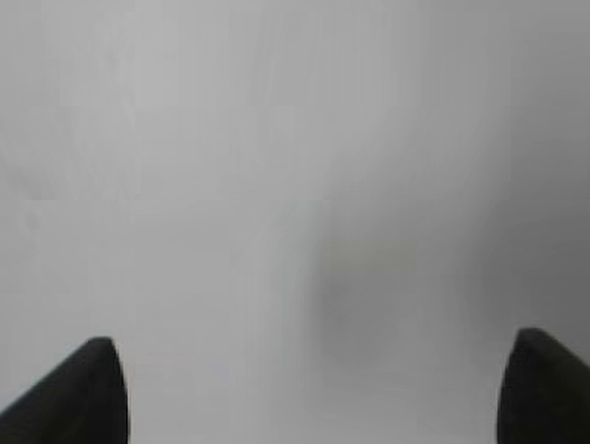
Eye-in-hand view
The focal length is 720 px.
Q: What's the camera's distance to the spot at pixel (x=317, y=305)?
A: That's 235 millimeters.
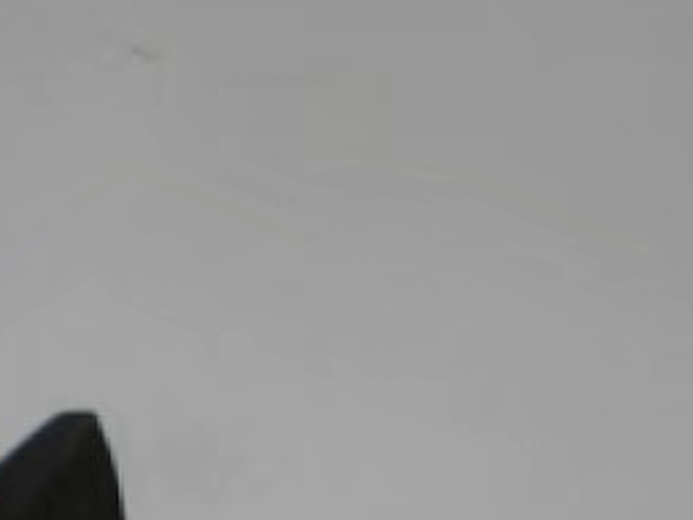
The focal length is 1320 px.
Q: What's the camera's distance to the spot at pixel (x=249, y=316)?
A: That's 380 millimeters.
